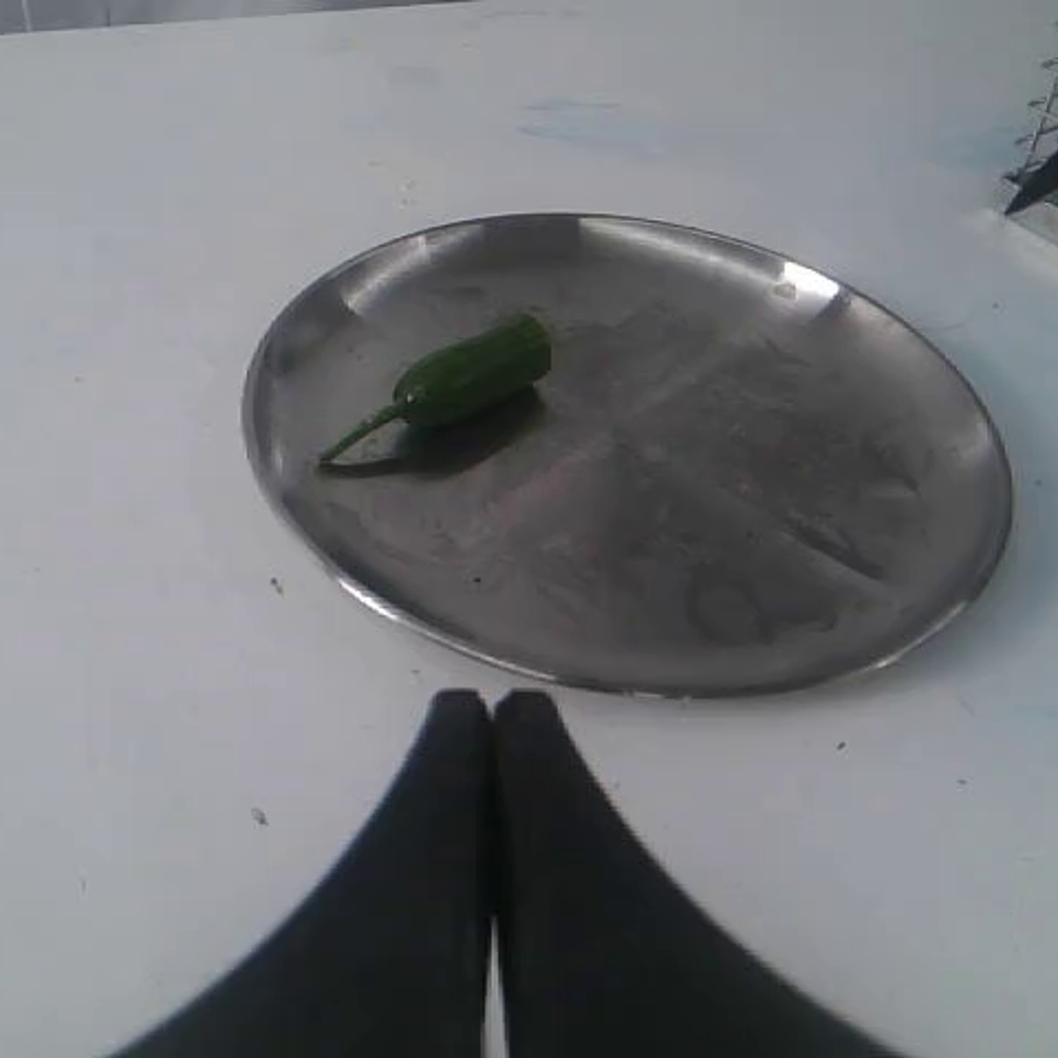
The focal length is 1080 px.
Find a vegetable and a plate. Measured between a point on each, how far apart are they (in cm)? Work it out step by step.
Vegetable: pixel (477, 366), depth ≈ 36.5 cm
Plate: pixel (768, 554), depth ≈ 33.4 cm
Offset in the image plane ≈ 10.8 cm
Depth offset = 36.5 - 33.4 = 3.1 cm
Straight-line distance = sqrt(offset in the image plane^2 + depth offset^2) = sqrt(10.8^2 + 3.1^2) = 11.2 cm
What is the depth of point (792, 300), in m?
0.44
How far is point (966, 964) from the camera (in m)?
0.24
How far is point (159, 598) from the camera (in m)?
0.30
